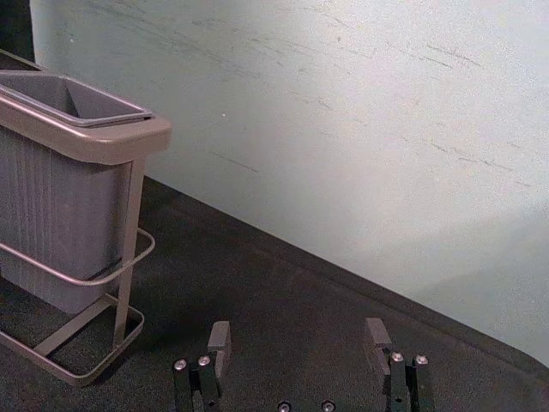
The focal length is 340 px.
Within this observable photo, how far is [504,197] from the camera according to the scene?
0.609m

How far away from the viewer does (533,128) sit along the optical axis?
1.828ft

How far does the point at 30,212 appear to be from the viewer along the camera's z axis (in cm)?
17.3

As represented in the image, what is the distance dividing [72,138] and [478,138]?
2.093 ft

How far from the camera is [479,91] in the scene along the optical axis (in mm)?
563

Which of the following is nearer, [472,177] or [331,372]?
[331,372]

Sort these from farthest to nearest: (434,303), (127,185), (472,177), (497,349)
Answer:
1. (434,303)
2. (472,177)
3. (497,349)
4. (127,185)

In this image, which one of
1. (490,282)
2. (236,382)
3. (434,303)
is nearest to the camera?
(236,382)

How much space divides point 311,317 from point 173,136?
0.592 meters

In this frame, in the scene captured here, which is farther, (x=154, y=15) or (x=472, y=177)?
(x=154, y=15)

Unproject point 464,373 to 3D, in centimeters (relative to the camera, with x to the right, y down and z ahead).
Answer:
(18.9, 16.5, 33.1)

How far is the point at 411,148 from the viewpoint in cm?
62.9

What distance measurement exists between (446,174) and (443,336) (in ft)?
1.162

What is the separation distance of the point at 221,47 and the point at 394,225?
0.502m

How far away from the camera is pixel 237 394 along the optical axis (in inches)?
9.55

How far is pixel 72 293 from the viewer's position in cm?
18.8

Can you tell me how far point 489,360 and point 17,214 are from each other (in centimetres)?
43.7

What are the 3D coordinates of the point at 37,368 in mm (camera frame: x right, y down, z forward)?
(-148, 102, 210)

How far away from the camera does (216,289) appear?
12.64 inches

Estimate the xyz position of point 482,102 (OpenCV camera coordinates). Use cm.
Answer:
(35.3, -17.6, 56.7)

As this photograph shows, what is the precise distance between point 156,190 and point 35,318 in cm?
22.4

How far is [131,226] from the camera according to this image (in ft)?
0.611

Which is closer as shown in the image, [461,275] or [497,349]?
[497,349]
